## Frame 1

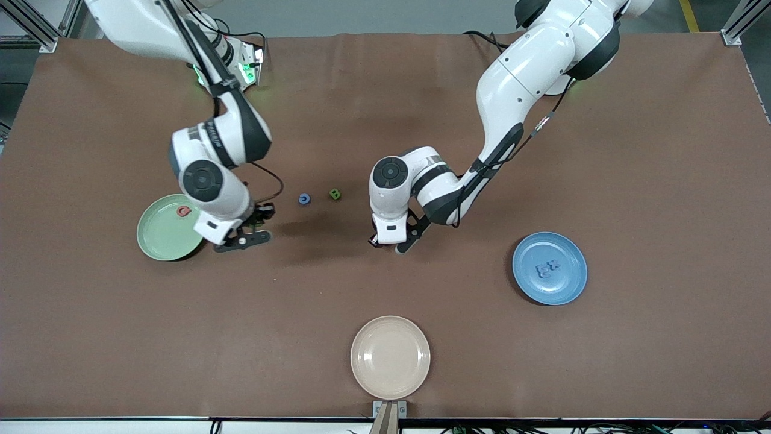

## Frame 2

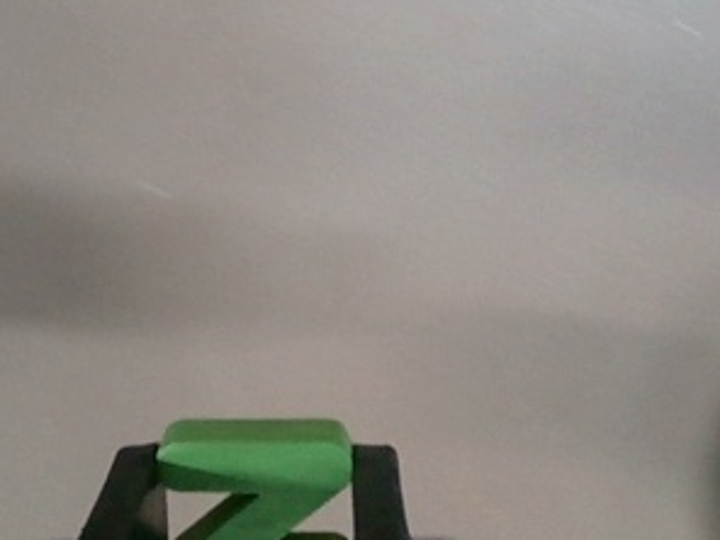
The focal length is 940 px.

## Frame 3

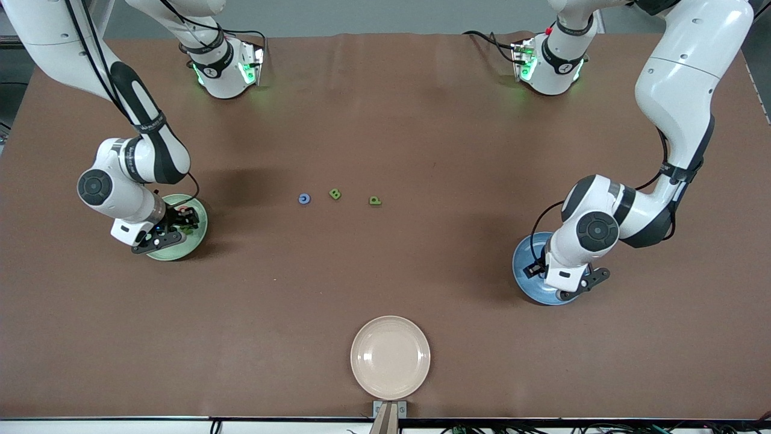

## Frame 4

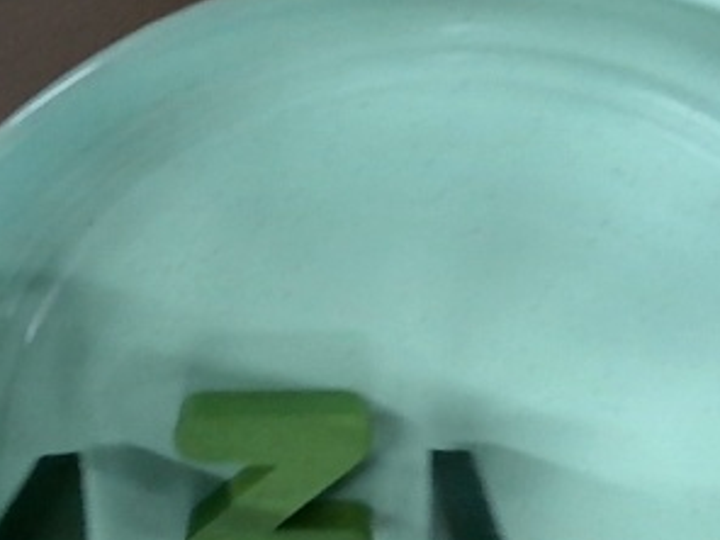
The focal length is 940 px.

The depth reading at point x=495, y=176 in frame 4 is 14.8 centimeters.
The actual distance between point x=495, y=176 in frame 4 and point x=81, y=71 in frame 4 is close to 6.5 centimeters.
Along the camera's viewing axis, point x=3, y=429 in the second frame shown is 27.2 centimeters out.
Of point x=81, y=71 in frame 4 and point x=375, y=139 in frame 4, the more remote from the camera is point x=375, y=139 in frame 4.
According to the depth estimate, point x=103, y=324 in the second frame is 26.2 centimeters from the camera.
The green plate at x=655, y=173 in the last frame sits 14.8 centimeters from the camera.
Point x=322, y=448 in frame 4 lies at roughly 15.7 centimeters from the camera.
